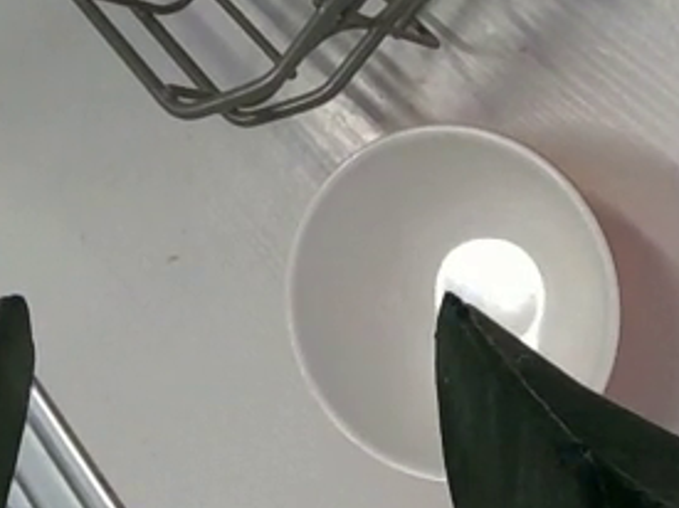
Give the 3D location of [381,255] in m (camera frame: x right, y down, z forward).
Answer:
(0.015, 0.000, 0.364)

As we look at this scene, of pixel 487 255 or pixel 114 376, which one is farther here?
pixel 114 376

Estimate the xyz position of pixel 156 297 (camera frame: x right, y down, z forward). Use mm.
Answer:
(-87, 20, 455)

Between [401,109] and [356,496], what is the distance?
159mm

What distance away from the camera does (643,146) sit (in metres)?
0.342

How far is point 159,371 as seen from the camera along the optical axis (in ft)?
1.494

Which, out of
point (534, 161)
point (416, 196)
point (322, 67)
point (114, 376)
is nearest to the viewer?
point (534, 161)

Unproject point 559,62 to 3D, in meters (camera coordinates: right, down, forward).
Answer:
(0.079, -0.070, 0.356)

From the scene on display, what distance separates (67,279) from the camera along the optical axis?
0.485 meters

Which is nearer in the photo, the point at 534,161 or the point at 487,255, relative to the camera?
the point at 534,161

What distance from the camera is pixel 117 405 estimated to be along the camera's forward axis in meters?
0.470

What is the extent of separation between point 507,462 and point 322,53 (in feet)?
1.050

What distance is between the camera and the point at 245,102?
12.25 inches

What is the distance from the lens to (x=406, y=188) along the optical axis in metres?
0.346

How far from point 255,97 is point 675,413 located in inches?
6.97

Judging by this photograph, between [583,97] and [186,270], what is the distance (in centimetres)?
19.4

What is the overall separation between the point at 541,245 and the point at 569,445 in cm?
27.2

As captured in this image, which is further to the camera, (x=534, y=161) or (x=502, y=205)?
(x=502, y=205)

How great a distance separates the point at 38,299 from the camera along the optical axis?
496 mm

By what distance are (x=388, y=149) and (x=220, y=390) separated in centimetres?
16.1

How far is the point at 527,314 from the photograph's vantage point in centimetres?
36.2

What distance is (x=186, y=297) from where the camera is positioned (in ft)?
1.464

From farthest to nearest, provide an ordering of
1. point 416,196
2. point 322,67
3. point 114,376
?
1. point 114,376
2. point 322,67
3. point 416,196
